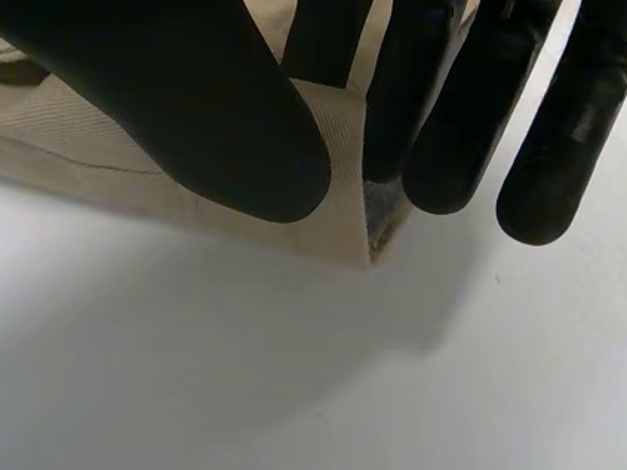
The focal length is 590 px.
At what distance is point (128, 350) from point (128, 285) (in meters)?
0.01

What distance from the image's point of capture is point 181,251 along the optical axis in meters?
0.14

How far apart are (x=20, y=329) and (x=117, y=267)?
0.02 m

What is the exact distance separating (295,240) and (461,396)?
5.6cm

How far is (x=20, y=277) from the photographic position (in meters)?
0.12

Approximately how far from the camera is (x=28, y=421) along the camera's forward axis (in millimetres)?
112

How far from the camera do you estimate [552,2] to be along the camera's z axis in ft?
0.39

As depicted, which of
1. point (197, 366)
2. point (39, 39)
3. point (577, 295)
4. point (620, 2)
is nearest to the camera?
point (39, 39)

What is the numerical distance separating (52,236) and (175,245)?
0.03 m

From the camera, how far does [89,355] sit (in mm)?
121

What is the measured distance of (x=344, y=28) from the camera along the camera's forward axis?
148 millimetres

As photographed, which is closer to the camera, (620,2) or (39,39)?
(39,39)

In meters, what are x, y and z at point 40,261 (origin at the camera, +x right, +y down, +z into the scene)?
(-0.057, 0.006, 0.127)

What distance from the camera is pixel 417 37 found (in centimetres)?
13.7

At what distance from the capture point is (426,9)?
135 millimetres

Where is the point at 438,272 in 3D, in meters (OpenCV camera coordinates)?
(0.034, 0.010, 0.159)

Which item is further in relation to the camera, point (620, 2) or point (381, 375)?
point (381, 375)

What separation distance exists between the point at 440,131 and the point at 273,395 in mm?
68

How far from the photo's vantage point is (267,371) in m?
0.13

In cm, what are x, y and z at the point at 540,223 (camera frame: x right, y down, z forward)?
(4.5, -0.2, 11.4)

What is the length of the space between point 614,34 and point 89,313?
119 mm

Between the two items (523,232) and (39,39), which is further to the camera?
(523,232)

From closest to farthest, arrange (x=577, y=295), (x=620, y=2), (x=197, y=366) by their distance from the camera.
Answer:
(x=620, y=2), (x=197, y=366), (x=577, y=295)
